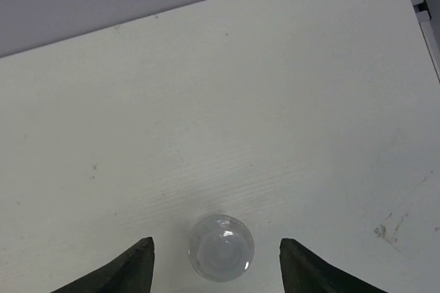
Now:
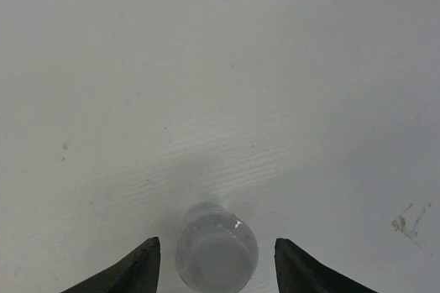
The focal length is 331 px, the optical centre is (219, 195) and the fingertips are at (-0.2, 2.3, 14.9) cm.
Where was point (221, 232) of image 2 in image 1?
[225, 229]
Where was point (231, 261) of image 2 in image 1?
[233, 251]
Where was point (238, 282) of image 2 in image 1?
[237, 268]
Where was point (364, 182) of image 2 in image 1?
[348, 195]
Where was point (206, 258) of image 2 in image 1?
[212, 249]
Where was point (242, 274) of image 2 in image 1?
[241, 261]
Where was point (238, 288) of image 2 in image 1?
[238, 273]
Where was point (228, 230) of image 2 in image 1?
[231, 229]
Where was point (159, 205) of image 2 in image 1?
[173, 215]
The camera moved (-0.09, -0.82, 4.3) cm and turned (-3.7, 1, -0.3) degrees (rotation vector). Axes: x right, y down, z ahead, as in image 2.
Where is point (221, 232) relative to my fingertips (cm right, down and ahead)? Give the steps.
Match in image 1: (225, 229)
Lens distortion: small
Without the rotation = (225, 229) rotated by (3.7, -1, 0.3) degrees = (219, 208)
Shift in y = 208 - 232 = -24 px
Pixels from centre = 208 - 195 = 13 px
Depth = (focal length * move down - pixels from centre * move ahead) / shift = (331 * (-0.82) - 13 * 4.3) / (-24) = (-271.42 - 55.9) / (-24) = -327.32 / (-24) = 13.6 cm
Right of the camera = (x - centre x) * depth / focal length = (221 - 219) * 13.6 / 331 = 0.1 cm
Down from the camera = (y - centre y) * depth / focal length = (232 - 195) * 13.6 / 331 = 1.5 cm
From the fingertips = (right, down, depth) - fingertips = (0.1, 1.5, 13.6) - (-0.2, 2.3, 14.9) = (0.3, -0.8, -1.3) cm
Between the fingers? maybe
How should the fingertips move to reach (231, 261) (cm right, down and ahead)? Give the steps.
Match in image 1: (233, 251)
Lens distortion: small
Without the rotation = (233, 251) rotated by (3.7, -1, 0.3) degrees = (227, 229)
Shift in y = 229 - 261 = -32 px
Pixels from centre = 229 - 195 = 34 px
Depth = (focal length * move down - pixels from centre * move ahead) / shift = (331 * (-0.82) - 34 * 4.3) / (-32) = (-271.42 - 146.2) / (-32) = -417.62 / (-32) = 13.1 cm
Right of the camera = (x - centre x) * depth / focal length = (231 - 219) * 13.1 / 331 = 0.5 cm
Down from the camera = (y - centre y) * depth / focal length = (261 - 195) * 13.1 / 331 = 2.6 cm
From the fingertips = (right, down, depth) - fingertips = (0.5, 2.6, 13.1) - (-0.2, 2.3, 14.9) = (0.7, 0.3, -1.8) cm
Between the fingers? maybe
